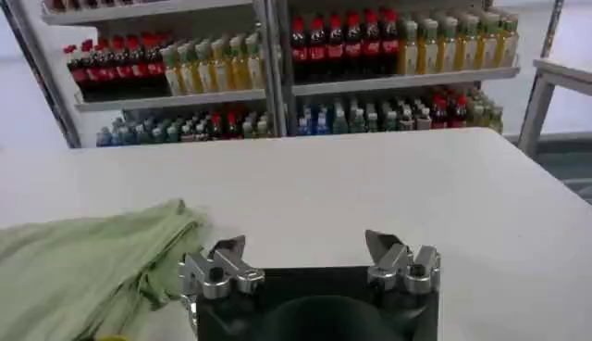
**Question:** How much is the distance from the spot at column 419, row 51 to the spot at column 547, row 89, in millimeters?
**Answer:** 447 mm

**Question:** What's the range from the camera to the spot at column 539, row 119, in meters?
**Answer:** 1.078 m

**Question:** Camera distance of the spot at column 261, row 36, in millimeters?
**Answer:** 1109 mm

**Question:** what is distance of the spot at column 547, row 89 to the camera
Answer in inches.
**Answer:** 40.4 in

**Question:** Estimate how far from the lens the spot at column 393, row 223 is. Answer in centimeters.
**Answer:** 36.4 cm

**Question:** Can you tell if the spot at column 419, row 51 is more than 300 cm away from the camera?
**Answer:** no

